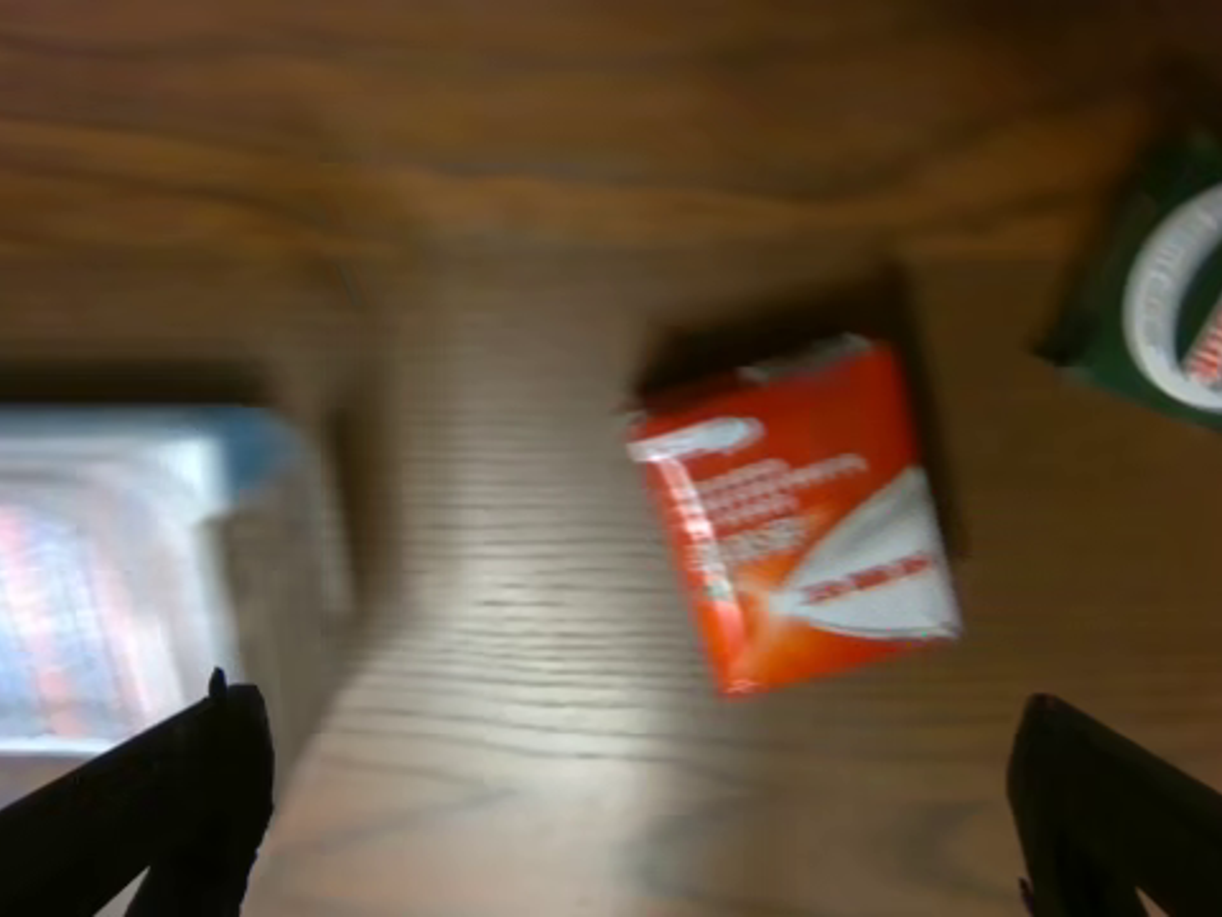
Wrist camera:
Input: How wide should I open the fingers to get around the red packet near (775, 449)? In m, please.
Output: Maybe 0.068 m.
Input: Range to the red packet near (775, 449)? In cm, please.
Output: Approximately 20.6 cm.
